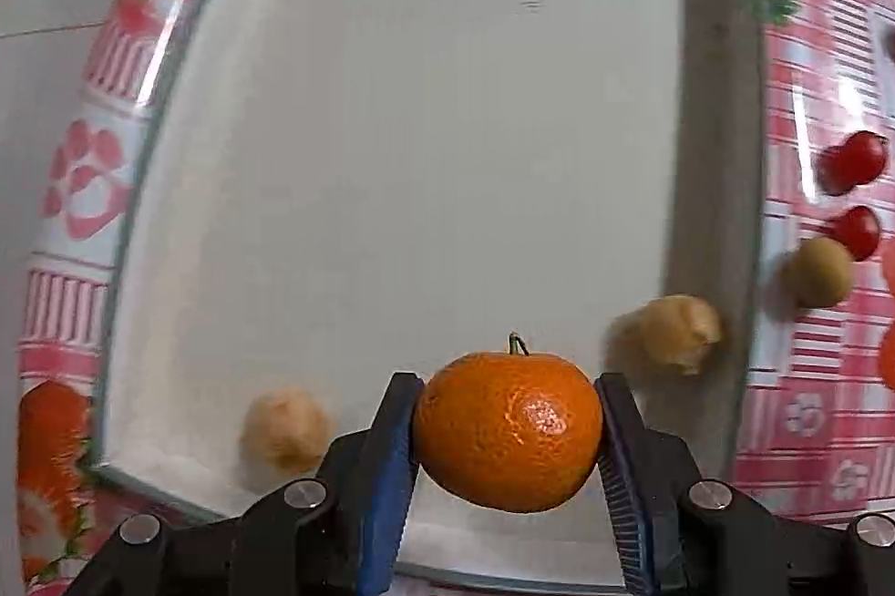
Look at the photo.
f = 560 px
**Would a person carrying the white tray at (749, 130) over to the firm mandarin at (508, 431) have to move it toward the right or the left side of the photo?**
Left.

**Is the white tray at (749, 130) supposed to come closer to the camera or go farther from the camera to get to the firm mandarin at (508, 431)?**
Closer.

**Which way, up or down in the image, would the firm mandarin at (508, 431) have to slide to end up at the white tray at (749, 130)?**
Up.

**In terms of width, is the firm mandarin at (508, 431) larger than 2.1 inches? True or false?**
False.

